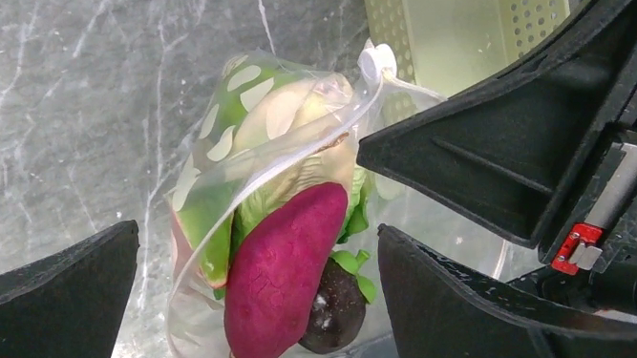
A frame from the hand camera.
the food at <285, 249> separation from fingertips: 2.9 inches.
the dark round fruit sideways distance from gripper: 1.8 inches right.
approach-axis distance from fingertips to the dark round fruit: 0.7 inches.
